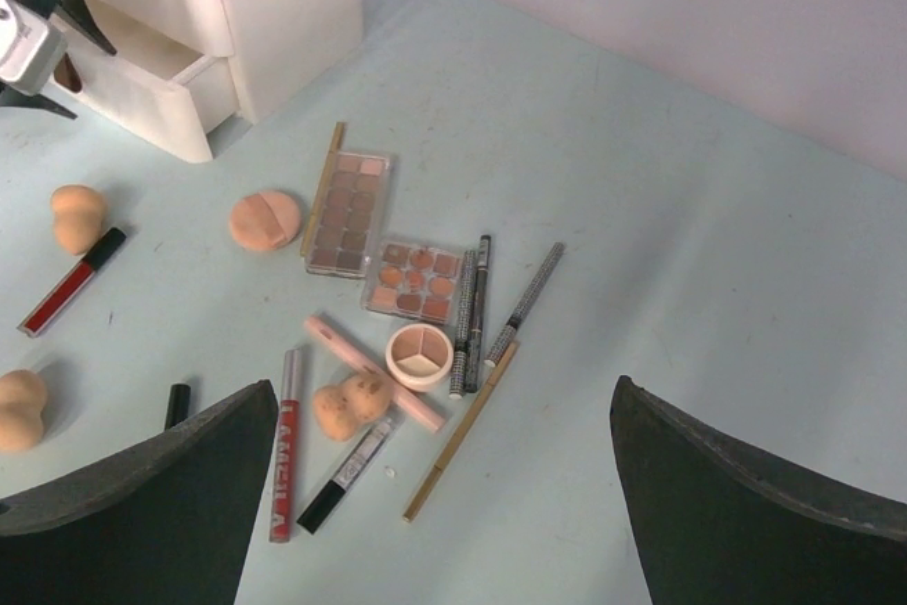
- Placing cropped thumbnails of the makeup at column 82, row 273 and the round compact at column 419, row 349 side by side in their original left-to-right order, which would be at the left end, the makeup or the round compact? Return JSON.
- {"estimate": "the makeup"}
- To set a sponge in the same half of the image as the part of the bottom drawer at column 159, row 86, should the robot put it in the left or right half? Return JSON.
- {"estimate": "left"}
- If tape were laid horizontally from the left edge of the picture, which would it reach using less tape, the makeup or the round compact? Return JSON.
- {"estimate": "the makeup"}
